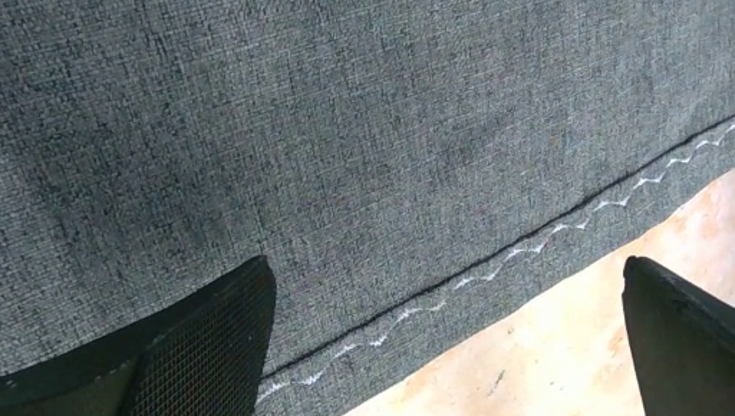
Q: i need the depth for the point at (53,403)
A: 0.072 meters.
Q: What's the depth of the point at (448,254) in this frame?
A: 0.202 meters.
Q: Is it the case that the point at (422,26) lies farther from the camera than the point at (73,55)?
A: Yes.
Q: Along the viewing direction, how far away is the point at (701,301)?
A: 0.106 meters.
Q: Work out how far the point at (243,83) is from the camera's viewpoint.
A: 0.153 meters.
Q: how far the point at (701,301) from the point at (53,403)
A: 0.100 meters.
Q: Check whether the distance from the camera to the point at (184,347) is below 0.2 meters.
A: Yes.
